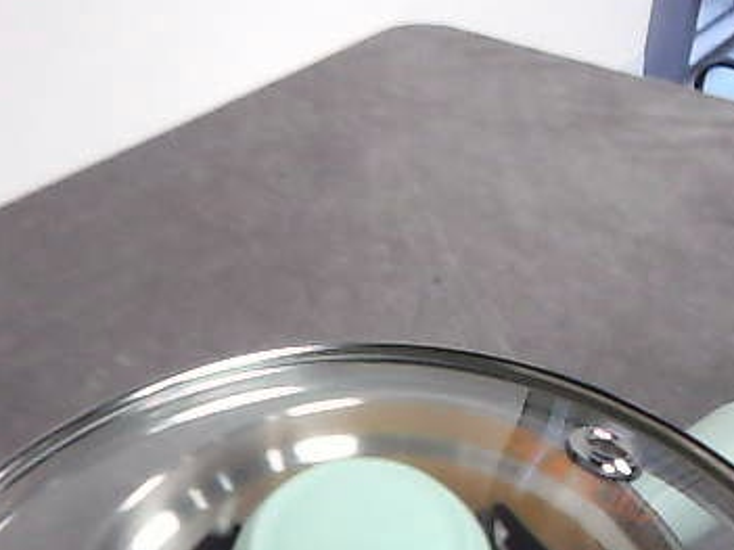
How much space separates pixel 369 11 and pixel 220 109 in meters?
0.209

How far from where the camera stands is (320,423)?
0.178 m

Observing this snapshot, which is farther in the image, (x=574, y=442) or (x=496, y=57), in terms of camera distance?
(x=496, y=57)

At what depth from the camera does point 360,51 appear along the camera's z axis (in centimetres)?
90.1

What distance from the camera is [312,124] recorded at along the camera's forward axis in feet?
2.540

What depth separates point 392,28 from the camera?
37.58 inches

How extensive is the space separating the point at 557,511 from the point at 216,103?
0.680 meters

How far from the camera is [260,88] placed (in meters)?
0.829

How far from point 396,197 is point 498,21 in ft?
1.699

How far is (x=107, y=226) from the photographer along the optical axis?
0.640 metres

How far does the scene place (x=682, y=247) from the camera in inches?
24.53

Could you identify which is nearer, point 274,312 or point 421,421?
point 421,421

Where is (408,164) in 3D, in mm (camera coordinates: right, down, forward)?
(31, -83, 717)

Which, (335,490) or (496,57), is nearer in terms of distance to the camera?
(335,490)

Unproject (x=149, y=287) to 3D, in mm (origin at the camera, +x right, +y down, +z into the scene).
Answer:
(-134, 8, 584)

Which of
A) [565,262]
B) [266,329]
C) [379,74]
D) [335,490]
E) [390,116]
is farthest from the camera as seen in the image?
[379,74]

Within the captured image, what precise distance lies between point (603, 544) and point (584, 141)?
62.1 centimetres

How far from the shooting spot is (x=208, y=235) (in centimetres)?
63.4

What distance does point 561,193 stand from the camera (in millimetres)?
681

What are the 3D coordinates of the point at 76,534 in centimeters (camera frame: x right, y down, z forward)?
(-5.0, 4.4, 16.0)

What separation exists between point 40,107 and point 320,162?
0.201m

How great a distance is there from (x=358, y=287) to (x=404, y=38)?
0.415m

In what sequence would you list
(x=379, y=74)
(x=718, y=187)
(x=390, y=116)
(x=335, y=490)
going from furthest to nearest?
(x=379, y=74), (x=390, y=116), (x=718, y=187), (x=335, y=490)
